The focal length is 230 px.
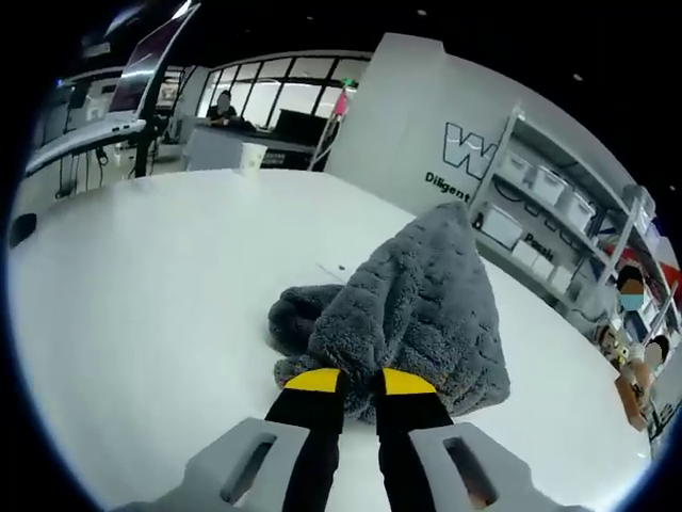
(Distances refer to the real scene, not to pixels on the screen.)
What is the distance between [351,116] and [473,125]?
134.1 centimetres

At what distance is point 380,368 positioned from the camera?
103 millimetres

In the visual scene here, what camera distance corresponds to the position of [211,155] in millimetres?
1685

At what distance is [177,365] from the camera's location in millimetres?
111

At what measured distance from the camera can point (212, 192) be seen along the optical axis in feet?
1.196

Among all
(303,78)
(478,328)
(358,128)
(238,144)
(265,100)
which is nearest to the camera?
(478,328)

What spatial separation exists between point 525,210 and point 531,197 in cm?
62.1

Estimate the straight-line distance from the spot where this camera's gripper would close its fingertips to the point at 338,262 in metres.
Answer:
0.200

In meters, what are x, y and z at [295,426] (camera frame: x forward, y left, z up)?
(0.060, 0.019, -0.054)

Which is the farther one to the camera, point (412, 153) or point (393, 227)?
point (412, 153)

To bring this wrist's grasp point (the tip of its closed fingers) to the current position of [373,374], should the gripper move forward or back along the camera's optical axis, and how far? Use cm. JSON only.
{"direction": "back", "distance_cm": 2.8}

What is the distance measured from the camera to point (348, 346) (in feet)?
0.340

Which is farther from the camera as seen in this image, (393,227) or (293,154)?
(293,154)

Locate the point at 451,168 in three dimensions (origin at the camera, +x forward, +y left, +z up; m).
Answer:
(2.058, -1.035, 1.030)

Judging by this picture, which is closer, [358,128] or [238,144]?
[238,144]

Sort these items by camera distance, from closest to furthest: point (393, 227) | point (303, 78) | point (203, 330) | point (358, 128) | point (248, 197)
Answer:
point (203, 330) → point (248, 197) → point (393, 227) → point (358, 128) → point (303, 78)

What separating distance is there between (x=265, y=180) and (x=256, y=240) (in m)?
0.327

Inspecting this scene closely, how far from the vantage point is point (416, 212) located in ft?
7.821

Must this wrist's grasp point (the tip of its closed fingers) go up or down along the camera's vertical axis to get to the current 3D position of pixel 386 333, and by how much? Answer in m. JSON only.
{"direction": "up", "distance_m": 0.019}

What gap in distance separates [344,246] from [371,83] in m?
2.521

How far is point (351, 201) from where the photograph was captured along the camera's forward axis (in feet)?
2.116

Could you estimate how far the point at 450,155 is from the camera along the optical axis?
2017mm

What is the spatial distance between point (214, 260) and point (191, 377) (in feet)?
0.466

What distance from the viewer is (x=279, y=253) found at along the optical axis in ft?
0.928

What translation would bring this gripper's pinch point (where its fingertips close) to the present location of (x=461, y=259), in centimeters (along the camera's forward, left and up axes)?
(1.5, -6.4, 5.9)

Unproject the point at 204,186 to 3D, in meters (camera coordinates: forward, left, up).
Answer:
(0.379, 0.314, 0.168)

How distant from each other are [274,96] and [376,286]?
14.944ft
